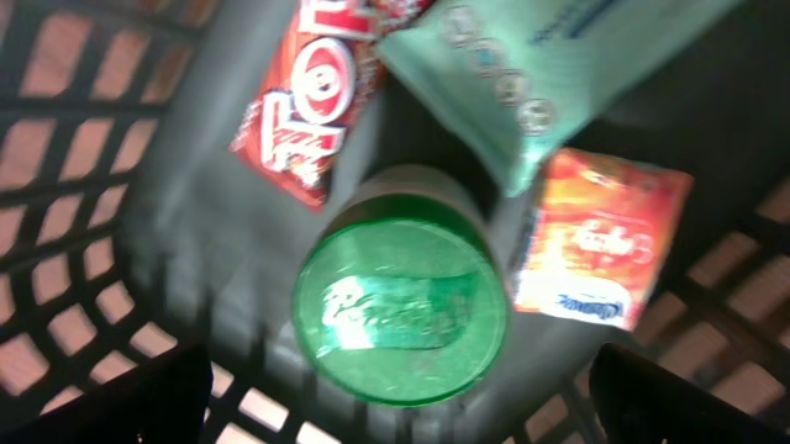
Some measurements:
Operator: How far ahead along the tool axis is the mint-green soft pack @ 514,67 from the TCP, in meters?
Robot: ~0.094 m
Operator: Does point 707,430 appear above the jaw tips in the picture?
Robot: no
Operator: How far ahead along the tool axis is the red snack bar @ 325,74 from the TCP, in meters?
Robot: ~0.100 m
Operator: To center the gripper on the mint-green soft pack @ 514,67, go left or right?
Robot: right
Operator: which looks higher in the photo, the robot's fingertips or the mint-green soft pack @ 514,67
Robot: the mint-green soft pack @ 514,67
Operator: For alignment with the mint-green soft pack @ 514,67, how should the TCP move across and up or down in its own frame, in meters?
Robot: right: 0.045 m, up: 0.058 m
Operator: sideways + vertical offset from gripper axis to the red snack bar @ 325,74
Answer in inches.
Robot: left: 1.1 in, up: 2.2 in
